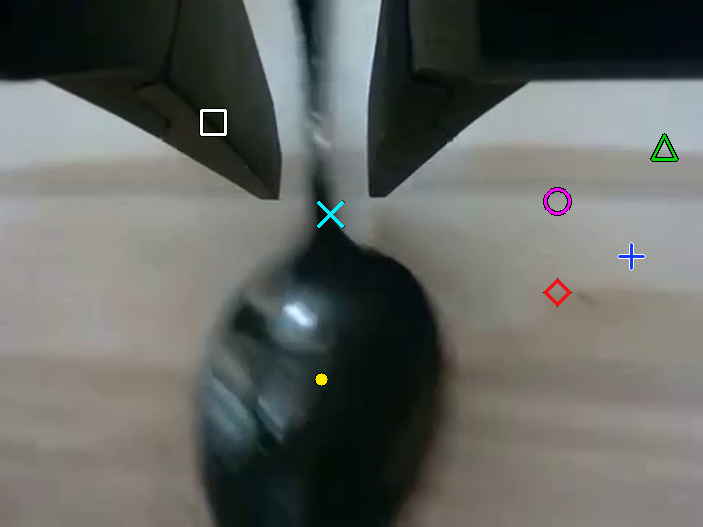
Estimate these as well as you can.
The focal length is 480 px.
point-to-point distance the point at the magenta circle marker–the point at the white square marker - 8.3 cm
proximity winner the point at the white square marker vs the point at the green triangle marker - The point at the white square marker
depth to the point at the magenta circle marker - 11.3 cm
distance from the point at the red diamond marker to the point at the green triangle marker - 5.3 cm
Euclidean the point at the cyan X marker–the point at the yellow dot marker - 4.0 cm
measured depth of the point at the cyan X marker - 11.0 cm
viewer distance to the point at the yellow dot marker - 8.7 cm
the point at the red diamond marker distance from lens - 10.2 cm
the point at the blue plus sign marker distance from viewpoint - 10.4 cm
